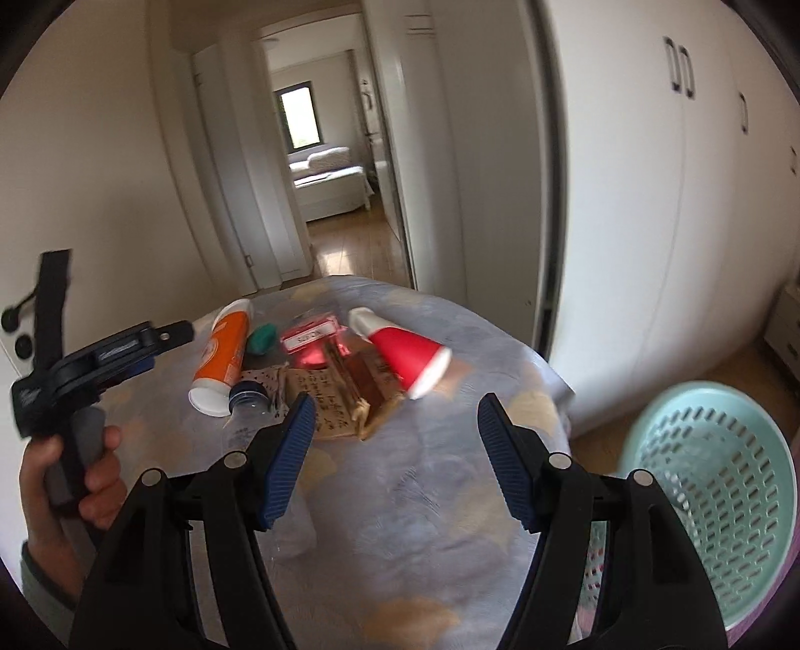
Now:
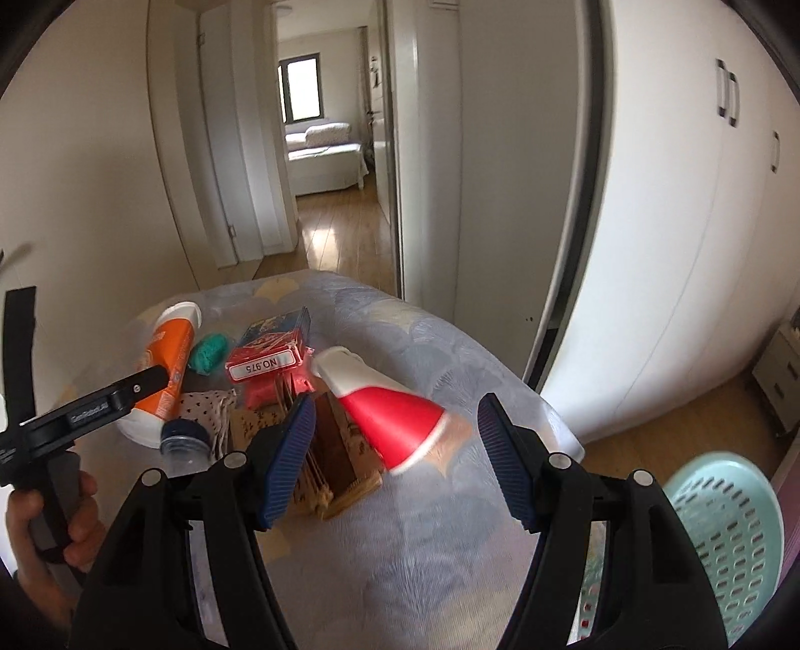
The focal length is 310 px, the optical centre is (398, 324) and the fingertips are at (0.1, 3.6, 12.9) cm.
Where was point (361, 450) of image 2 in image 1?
[387, 381]
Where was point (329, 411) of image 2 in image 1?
[361, 363]
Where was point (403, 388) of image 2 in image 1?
[413, 332]
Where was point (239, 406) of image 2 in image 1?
[293, 367]
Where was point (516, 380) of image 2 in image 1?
[503, 332]
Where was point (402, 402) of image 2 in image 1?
[412, 336]
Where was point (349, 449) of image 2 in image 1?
[378, 382]
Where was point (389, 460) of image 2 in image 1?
[407, 380]
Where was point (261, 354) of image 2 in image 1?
[308, 328]
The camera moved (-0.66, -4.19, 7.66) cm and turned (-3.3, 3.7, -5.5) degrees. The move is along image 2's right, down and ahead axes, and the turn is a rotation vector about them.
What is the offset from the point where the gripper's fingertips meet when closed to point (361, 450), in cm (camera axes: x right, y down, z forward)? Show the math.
Match in image 1: (387, 381)
Lens distortion: too large to triangulate
Estimated depth ≈ 15.5 cm
Right of the camera ≈ -2.0 cm
Down from the camera ≈ 6.7 cm
Offset = (right, down, depth) − fingertips = (-2.0, 6.7, 15.5) − (0.1, 3.6, 12.9) = (-2.1, 3.1, 2.6) cm
Would closing now pinch that exact spot? no
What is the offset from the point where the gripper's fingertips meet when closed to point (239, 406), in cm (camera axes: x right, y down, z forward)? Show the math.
Match in image 1: (293, 367)
Lens distortion: too large to triangulate
Estimated depth ≈ 19.9 cm
Right of the camera ≈ -11.7 cm
Down from the camera ≈ 6.0 cm
Offset = (right, down, depth) − fingertips = (-11.7, 6.0, 19.9) − (0.1, 3.6, 12.9) = (-11.8, 2.4, 7.0) cm
Would closing now pinch that exact spot? no
